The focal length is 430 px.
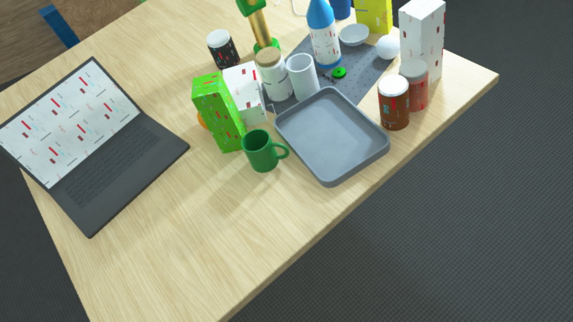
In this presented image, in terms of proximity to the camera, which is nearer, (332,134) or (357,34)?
(332,134)

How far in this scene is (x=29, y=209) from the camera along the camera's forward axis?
2.413 meters

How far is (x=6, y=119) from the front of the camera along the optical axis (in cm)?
141.9

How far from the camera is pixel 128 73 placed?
55.33 inches

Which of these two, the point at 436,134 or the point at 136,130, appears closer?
the point at 436,134

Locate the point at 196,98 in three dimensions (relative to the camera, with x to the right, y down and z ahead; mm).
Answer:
(-195, -135, 942)

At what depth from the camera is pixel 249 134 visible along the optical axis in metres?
1.009

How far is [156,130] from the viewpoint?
1189 millimetres

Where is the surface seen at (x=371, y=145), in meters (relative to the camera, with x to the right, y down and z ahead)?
(0.194, -0.036, 0.993)

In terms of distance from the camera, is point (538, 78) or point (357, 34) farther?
point (538, 78)

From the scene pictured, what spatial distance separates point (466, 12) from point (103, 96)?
2.149 m

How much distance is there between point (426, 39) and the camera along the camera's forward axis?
3.118 ft

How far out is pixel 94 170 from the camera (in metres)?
1.152

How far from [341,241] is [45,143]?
118.3 centimetres

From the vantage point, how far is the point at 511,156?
1894 millimetres

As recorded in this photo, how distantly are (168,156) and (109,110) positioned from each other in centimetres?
24.2

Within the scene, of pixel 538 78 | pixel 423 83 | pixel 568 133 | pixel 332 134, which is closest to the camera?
pixel 423 83

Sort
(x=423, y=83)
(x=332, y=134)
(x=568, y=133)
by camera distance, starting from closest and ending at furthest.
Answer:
1. (x=423, y=83)
2. (x=332, y=134)
3. (x=568, y=133)

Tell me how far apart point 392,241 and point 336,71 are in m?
0.904

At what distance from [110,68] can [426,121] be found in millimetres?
1040

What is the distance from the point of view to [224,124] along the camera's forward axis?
101.0cm

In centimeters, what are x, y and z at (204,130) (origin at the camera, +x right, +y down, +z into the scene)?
(-21.8, -8.3, 116.2)

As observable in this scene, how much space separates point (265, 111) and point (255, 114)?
2.03 inches
